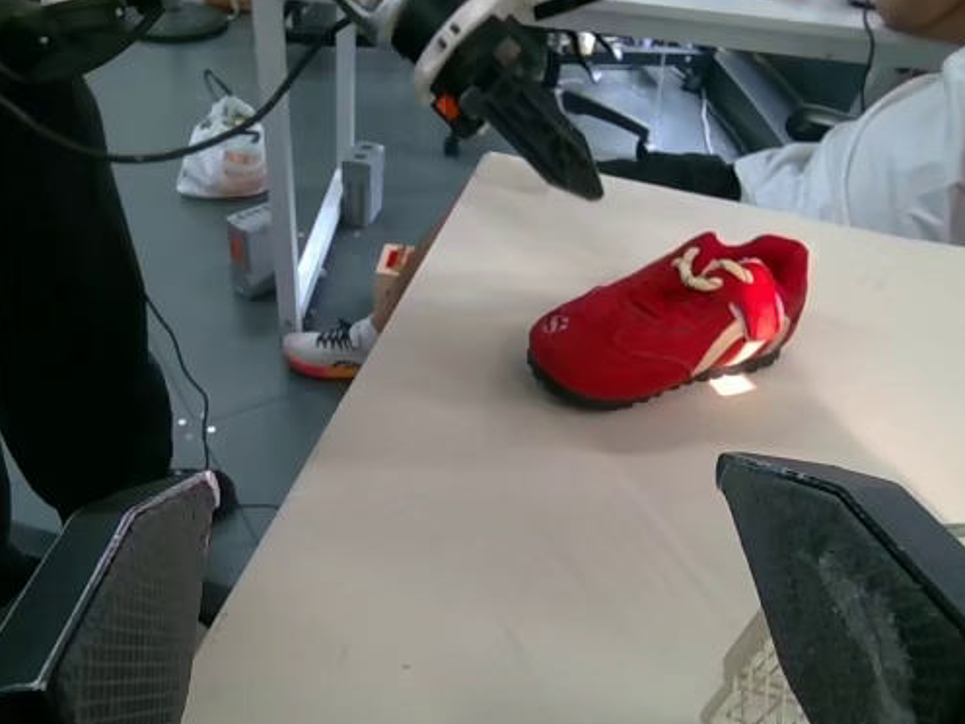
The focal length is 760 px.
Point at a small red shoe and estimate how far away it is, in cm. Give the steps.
Pixel: (707, 312)
Endpoints: (528, 359), (807, 280)
Size in the image = √((807 - 528)² + (359 - 280)²) = 290 px
Physical size ≈ 15.6 cm
Distance = focal length × physical size / size in the image = 760 × 15.6 / 290 = 40.9 cm
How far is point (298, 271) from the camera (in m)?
1.618
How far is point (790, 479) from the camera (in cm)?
8.2
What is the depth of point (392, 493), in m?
0.360
